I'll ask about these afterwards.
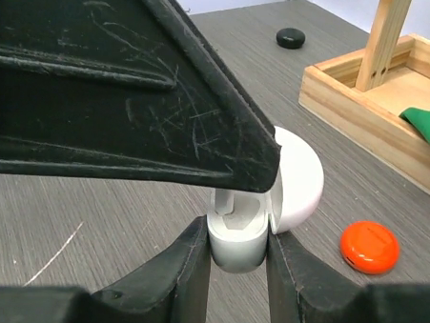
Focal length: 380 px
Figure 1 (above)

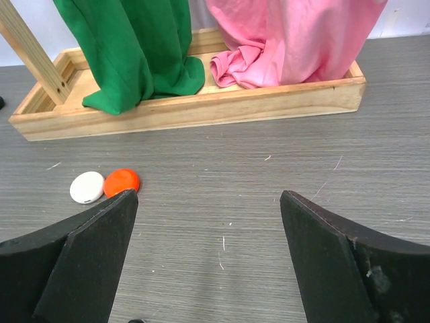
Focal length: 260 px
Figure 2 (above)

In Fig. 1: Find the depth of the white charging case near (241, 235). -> 4.6 inches
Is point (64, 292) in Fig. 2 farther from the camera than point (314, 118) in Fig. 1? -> no
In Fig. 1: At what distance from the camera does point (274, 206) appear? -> 4.7 inches
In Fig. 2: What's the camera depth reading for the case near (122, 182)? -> 14.1 inches
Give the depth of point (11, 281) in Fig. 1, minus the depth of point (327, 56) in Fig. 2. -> -2.2 inches
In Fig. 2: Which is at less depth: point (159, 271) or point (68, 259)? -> point (68, 259)
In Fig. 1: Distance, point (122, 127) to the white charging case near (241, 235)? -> 2.0 inches
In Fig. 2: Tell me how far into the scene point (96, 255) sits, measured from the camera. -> 4.0 inches
